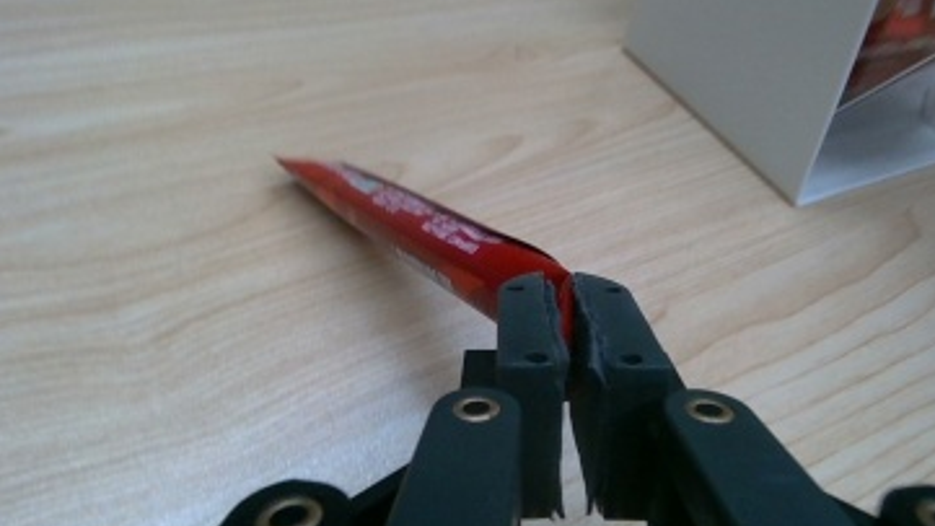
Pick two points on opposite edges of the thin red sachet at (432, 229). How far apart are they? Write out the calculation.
Actual span ≈ 1.7 cm
Endpoints: (415, 268), (443, 207)
Span in pixels = √((443 - 415)² + (268 - 207)²) = 67 px
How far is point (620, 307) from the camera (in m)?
0.096
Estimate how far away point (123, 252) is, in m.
0.163
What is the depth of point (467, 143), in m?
0.218
